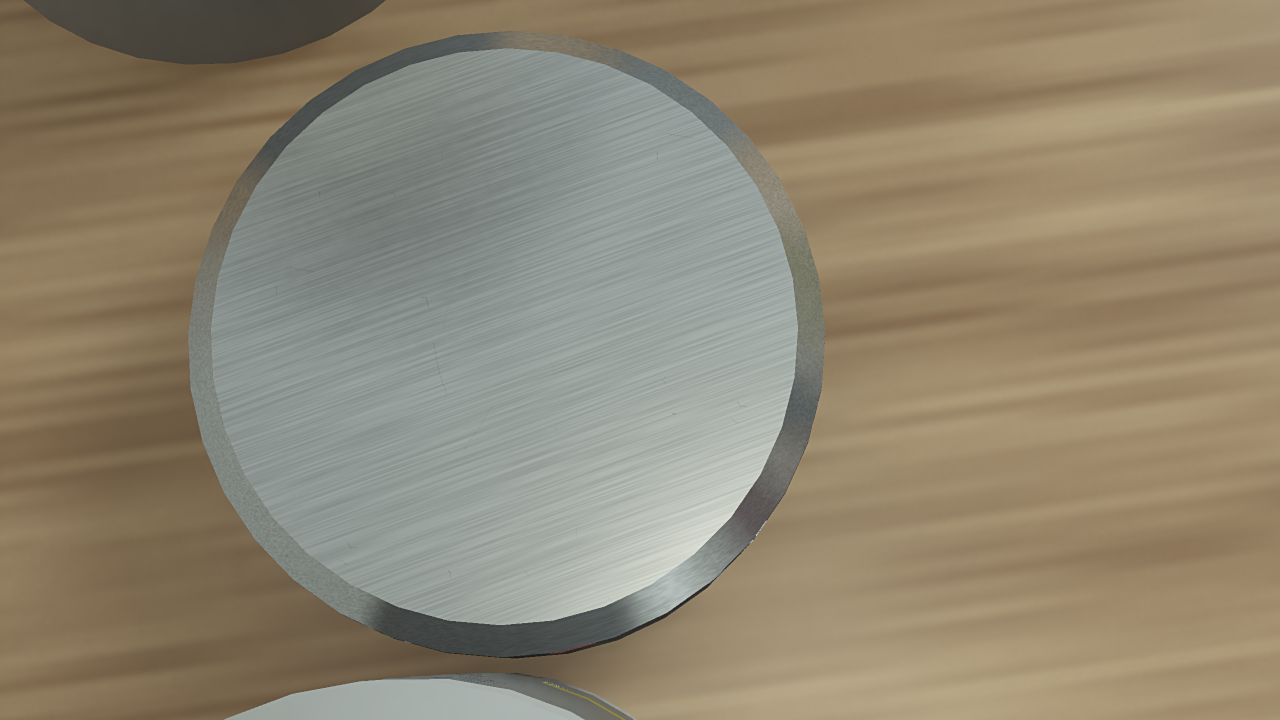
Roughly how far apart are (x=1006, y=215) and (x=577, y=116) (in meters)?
0.074

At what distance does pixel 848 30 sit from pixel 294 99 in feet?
0.286

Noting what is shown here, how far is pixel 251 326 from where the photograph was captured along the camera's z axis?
224mm

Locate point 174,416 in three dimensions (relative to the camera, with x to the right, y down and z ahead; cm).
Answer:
(-7.0, 0.9, 25.8)

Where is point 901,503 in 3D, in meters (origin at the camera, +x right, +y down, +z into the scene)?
(0.039, 0.021, 0.255)

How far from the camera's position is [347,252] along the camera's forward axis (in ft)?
0.742

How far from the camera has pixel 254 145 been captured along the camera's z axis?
265mm

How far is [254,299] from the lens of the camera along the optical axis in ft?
0.739

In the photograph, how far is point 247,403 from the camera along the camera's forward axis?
223mm

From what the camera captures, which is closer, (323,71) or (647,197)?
(647,197)

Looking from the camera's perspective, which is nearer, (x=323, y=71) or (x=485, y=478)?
(x=485, y=478)

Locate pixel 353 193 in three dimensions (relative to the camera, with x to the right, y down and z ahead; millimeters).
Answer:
(-38, -22, 228)

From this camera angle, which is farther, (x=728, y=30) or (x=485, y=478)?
(x=728, y=30)

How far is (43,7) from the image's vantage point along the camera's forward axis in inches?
10.25

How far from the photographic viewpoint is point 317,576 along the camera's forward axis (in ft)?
0.723

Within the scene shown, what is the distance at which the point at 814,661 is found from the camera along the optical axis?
251 millimetres

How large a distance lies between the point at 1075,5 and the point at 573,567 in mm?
123

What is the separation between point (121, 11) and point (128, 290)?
0.042 meters

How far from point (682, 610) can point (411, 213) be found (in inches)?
2.83

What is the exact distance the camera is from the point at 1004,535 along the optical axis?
0.255 metres

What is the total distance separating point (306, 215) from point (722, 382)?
0.059 m
